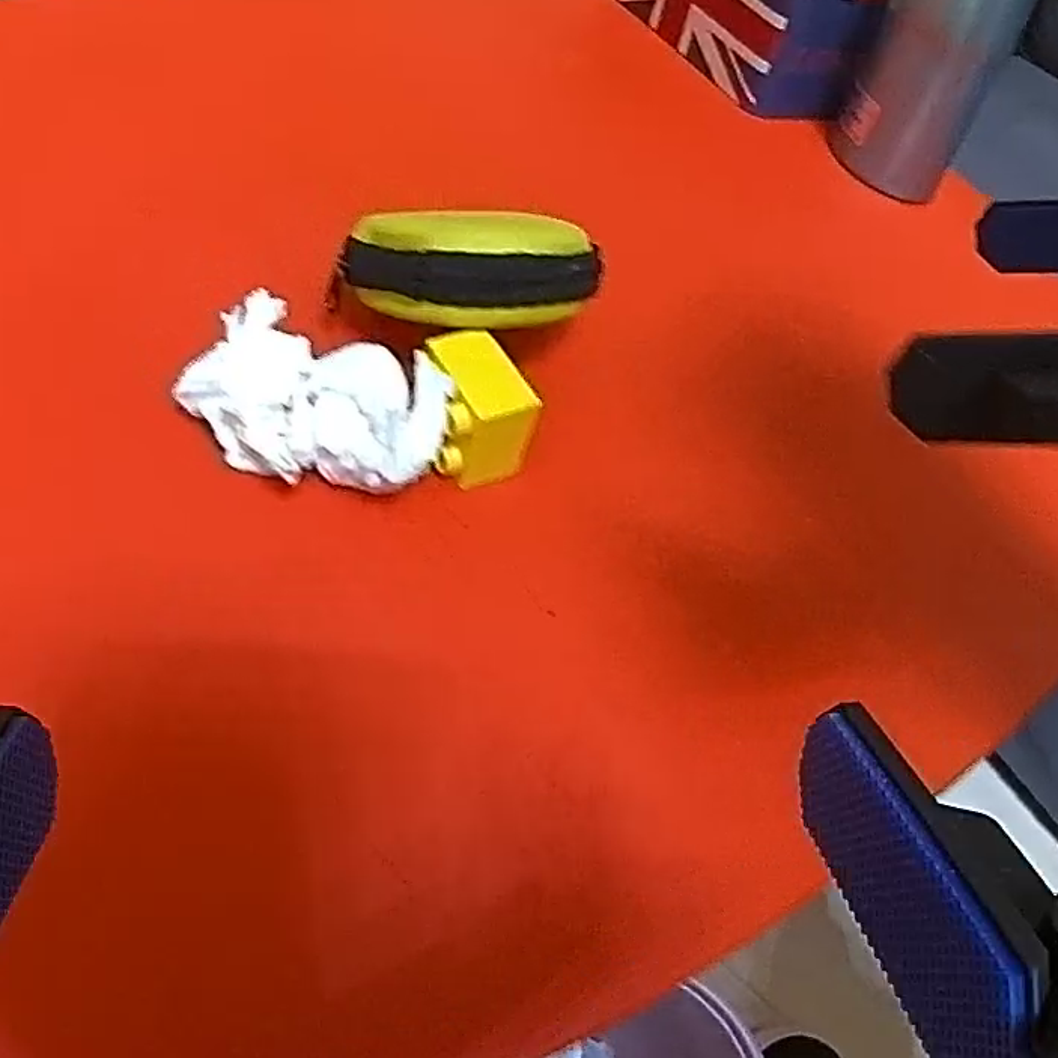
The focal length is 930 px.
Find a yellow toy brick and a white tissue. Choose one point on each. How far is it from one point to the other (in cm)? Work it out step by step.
Yellow toy brick: at (497, 408), depth ≈ 24.7 cm
White tissue: at (280, 408), depth ≈ 24.7 cm
Gap in the image plane ≈ 5.8 cm
Depth gap = 24.7 - 24.7 = 0.0 cm
Distance = √(gap in the image plane² + depth gap²) = √(5.8² + 0.0²) = 5.8 cm
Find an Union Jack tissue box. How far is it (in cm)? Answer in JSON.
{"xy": [774, 14], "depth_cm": 41.1}
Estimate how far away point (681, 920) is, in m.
0.196
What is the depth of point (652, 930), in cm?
19.4
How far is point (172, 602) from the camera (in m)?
0.229
